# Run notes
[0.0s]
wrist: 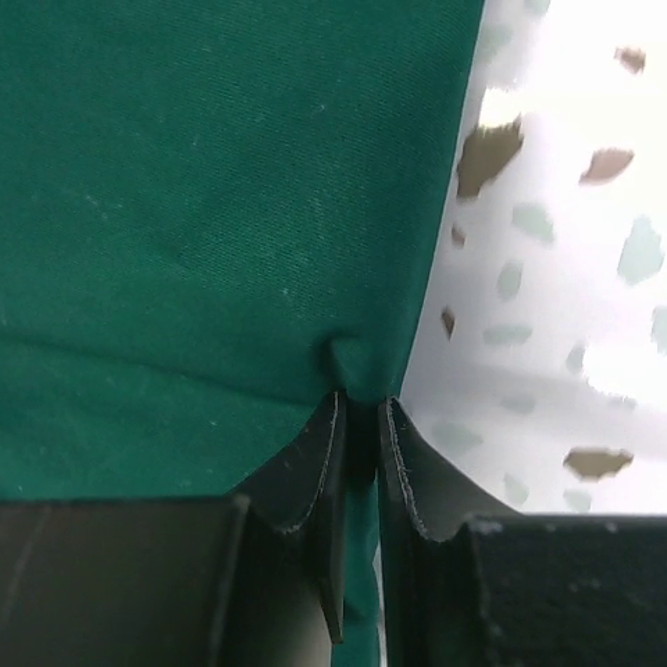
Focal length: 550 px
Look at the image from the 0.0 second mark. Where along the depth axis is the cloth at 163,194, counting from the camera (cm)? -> ~16 cm
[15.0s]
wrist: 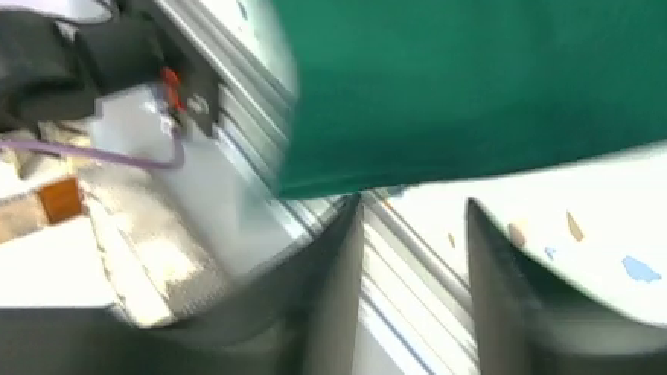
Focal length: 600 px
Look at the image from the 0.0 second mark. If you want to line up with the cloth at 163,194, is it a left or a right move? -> left
